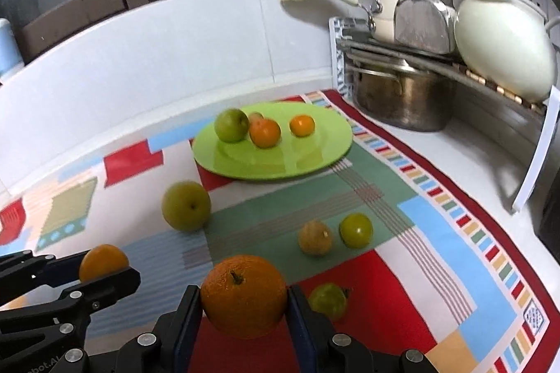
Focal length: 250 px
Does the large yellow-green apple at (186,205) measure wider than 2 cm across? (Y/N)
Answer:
Y
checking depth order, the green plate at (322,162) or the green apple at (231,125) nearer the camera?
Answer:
The green plate is closest.
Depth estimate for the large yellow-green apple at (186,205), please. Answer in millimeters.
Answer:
223 mm.
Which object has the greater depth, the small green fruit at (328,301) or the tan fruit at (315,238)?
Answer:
The tan fruit is farther.
